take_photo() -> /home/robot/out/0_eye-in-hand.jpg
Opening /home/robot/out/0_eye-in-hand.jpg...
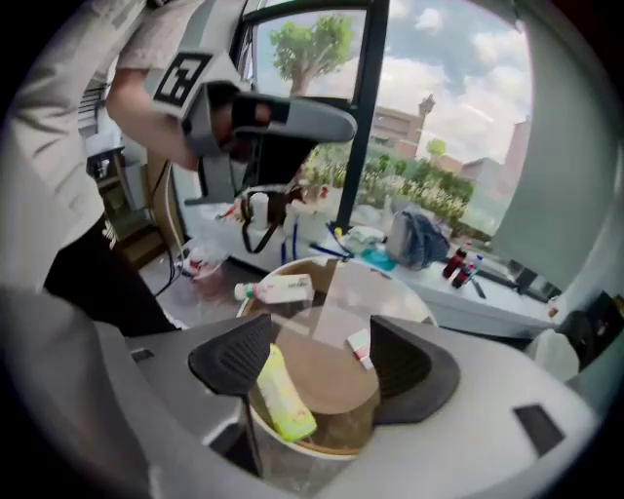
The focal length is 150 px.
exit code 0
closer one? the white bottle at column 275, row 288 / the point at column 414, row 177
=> The white bottle at column 275, row 288.
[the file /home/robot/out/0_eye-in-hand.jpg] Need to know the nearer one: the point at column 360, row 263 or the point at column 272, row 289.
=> The point at column 272, row 289.
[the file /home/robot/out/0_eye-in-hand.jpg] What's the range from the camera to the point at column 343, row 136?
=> 4.6 inches.
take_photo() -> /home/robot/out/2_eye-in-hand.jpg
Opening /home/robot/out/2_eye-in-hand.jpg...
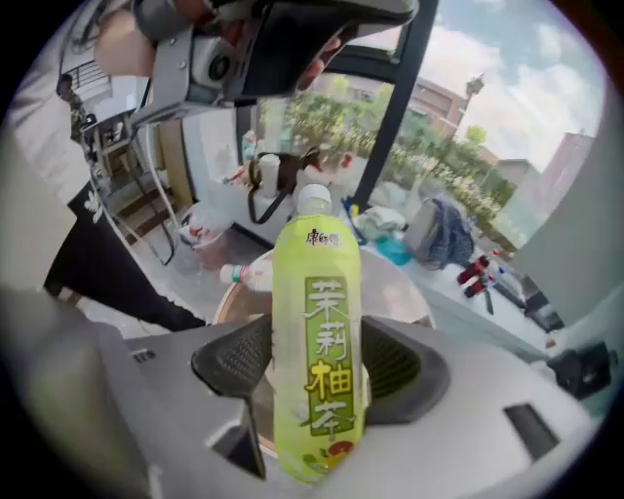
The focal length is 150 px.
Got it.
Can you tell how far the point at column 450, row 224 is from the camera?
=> 18.3 inches.
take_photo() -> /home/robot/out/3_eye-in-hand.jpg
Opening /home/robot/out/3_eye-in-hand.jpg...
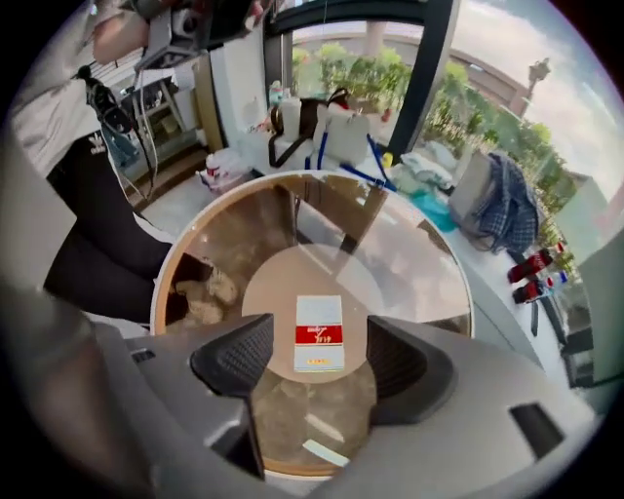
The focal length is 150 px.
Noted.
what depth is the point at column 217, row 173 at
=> 23.3 inches.
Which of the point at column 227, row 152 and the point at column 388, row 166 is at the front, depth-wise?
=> The point at column 388, row 166.
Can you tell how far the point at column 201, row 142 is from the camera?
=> 48.5 inches.
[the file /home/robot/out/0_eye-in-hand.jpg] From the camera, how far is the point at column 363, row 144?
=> 24.0 inches.
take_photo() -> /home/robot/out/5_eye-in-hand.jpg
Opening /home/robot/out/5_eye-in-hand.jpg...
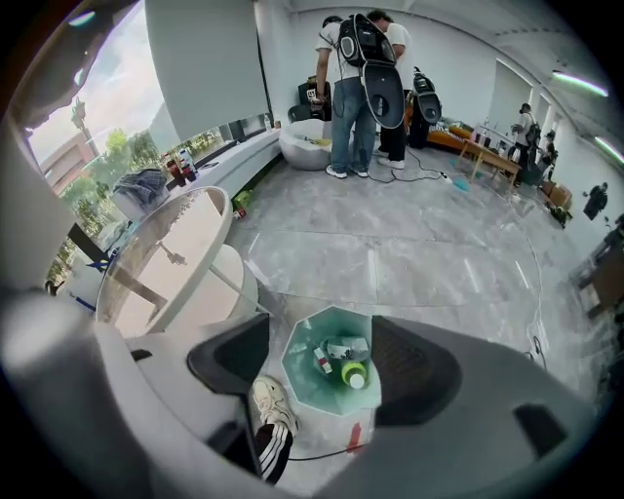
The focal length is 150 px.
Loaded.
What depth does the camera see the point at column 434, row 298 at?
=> 21.6 inches.
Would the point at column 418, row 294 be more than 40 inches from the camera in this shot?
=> No.
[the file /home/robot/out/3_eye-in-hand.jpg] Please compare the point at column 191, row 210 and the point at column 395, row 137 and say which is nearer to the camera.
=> The point at column 395, row 137.
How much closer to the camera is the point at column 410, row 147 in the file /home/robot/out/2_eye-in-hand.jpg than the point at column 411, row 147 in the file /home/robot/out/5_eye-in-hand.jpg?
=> 58.6 inches.
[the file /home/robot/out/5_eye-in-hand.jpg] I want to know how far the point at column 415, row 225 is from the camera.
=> 33.5 inches.
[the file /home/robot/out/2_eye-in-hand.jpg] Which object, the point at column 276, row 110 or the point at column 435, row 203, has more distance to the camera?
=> The point at column 276, row 110.
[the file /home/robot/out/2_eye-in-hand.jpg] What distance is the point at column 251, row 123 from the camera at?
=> 28.8 inches.
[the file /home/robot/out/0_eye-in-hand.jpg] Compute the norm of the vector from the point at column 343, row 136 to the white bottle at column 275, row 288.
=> 14.7 inches.
